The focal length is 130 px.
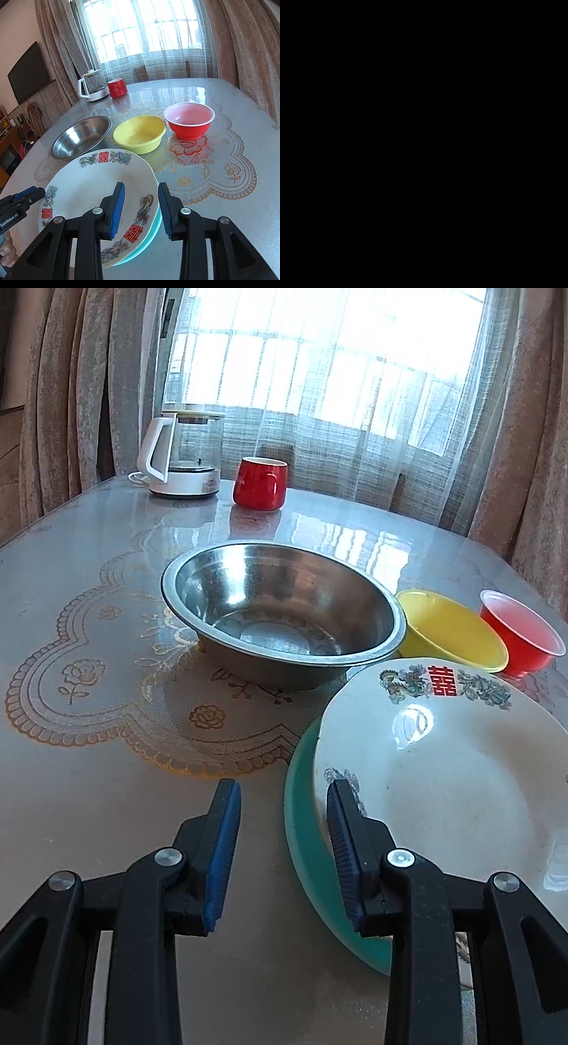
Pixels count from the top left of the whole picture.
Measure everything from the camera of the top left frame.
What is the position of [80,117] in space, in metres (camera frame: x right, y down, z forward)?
(-0.267, -0.103, 0.549)

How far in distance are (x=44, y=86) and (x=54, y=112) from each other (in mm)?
394

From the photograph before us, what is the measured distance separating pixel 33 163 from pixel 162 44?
3.557 ft

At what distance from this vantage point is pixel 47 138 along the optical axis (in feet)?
1.608

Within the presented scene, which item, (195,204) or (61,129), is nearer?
(195,204)

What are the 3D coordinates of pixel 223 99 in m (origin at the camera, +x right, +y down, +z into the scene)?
(0.320, -0.165, 0.422)

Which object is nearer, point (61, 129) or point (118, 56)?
point (61, 129)

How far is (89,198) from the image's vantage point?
196 mm

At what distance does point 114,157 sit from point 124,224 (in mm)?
110

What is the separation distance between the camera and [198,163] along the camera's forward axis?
0.740ft

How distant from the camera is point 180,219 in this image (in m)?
0.067

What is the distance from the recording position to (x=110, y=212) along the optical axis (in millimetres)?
72

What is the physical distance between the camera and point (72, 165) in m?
0.224

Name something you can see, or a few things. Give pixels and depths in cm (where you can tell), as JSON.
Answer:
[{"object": "teal plate", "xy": [155, 226]}, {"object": "white plate", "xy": [92, 189], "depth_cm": 20.5}]

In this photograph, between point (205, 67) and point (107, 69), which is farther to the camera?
point (107, 69)

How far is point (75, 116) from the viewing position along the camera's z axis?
22.93 inches

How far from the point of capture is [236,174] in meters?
0.184

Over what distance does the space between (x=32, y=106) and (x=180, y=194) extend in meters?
2.121
